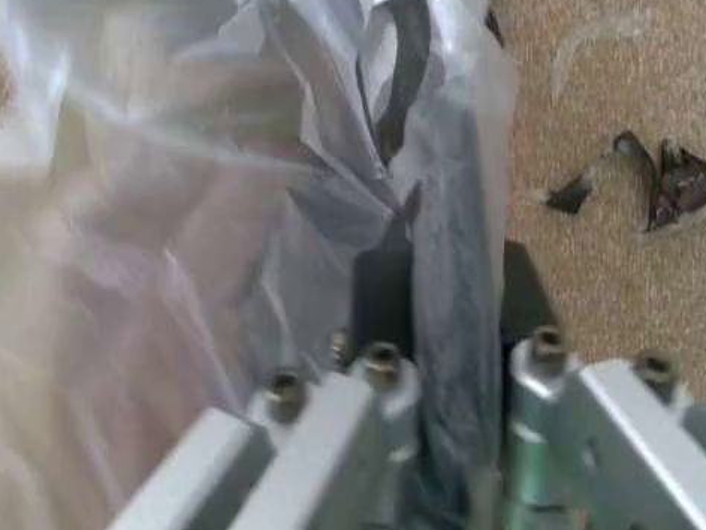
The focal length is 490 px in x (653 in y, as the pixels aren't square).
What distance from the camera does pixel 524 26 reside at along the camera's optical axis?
341 millimetres

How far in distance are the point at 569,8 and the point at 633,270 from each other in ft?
0.477

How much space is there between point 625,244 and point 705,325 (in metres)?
0.055

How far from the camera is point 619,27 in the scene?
0.318 m

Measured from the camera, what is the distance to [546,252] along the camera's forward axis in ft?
1.037

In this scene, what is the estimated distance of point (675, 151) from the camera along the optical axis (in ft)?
0.969

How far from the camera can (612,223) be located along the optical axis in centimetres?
30.4

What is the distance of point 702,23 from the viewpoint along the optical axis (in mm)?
299

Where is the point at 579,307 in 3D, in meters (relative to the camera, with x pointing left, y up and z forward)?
(-0.145, -0.021, 0.305)

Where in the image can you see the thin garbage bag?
[204,153]

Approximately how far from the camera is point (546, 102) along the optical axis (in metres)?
0.329

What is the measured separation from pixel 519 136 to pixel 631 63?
0.081 metres

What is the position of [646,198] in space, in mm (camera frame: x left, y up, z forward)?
(-187, 32, 298)

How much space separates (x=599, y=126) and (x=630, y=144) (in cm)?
2.1

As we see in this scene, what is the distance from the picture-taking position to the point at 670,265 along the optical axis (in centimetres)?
28.9
